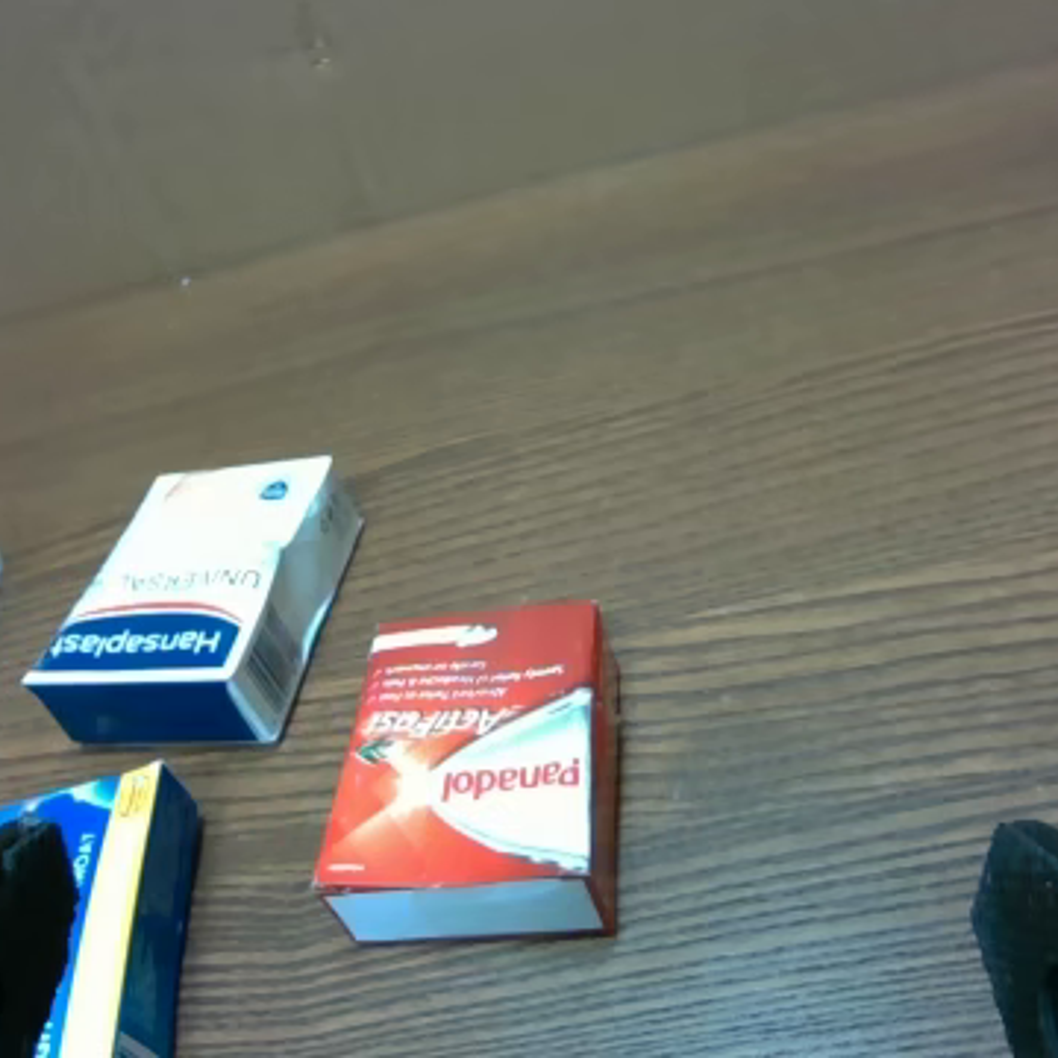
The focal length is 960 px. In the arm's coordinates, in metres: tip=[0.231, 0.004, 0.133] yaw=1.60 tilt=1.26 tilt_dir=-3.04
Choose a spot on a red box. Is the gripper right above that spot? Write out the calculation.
Red box: at (471, 836)
Going straight down, the gripper lands: below the picture
Error right in the picture ≈ -0.040 m
Error up in the picture ≈ 0.075 m
Picture right, in the arm's axes = (cos(yaw), sin(yaw)) = (cos(1.60), sin(1.60)) = (-0.029, 1.000)
Picture up, in the arm's axes = (-sin(yaw), cos(yaw)) = (-1.000, -0.029)
Move = error right × picture right + error up × picture up = -0.040 × (-0.029, 1.000) + 0.075 × (-1.000, -0.029) = (-0.074, -0.042) m
Target = tip + move = (0.231, 0.004) + (-0.074, -0.042) = (0.157, -0.038) m
Length of the move = √((-0.074)² + (-0.042)²) = 0.085 m
Lined up (within 0.02 m)? 0.085 ≥ 0.02, so no
